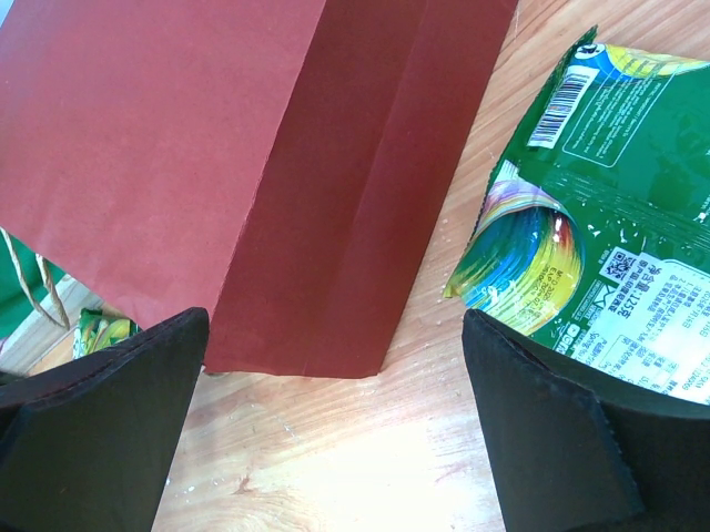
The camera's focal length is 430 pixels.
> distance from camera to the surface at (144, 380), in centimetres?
Its depth is about 10.4 cm.
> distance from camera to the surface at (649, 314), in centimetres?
Its depth is about 15.6 cm.
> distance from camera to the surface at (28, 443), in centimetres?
Its depth is about 6.7 cm.
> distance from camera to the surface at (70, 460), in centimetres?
Its depth is about 7.7 cm.
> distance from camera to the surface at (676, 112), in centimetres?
Its depth is about 15.6 cm.
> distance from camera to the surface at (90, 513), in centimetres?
Its depth is about 8.4 cm.
